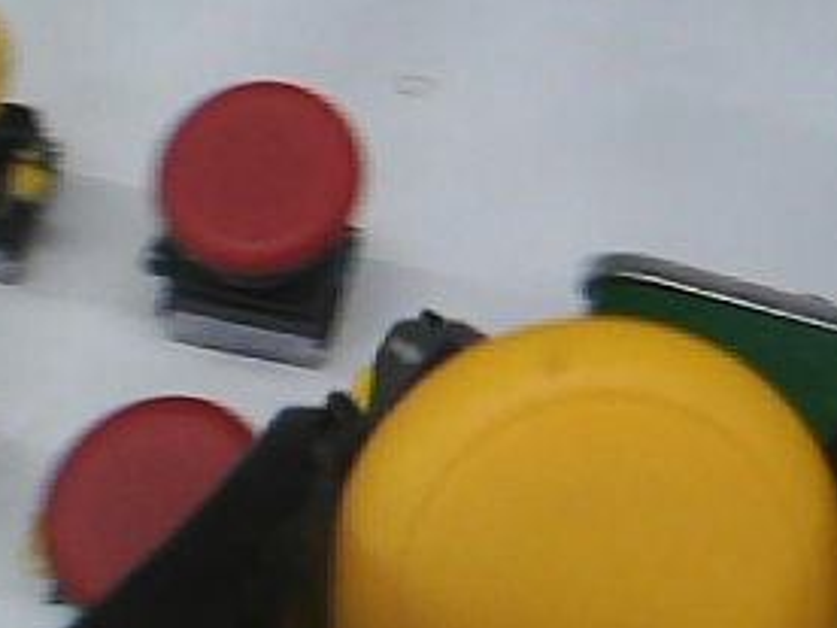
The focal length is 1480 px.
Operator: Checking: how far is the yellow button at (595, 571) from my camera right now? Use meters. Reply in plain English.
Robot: The distance from the camera to the yellow button at (595, 571) is 0.106 meters.
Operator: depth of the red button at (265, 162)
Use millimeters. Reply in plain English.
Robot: Seen from the camera, the red button at (265, 162) lies at a depth of 274 millimeters.
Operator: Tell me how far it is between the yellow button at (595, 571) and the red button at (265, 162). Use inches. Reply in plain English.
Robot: The distance separating the yellow button at (595, 571) and the red button at (265, 162) is roughly 7.1 inches.
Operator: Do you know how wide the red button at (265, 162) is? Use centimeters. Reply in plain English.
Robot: The width across the red button at (265, 162) works out to 3.5 centimeters.
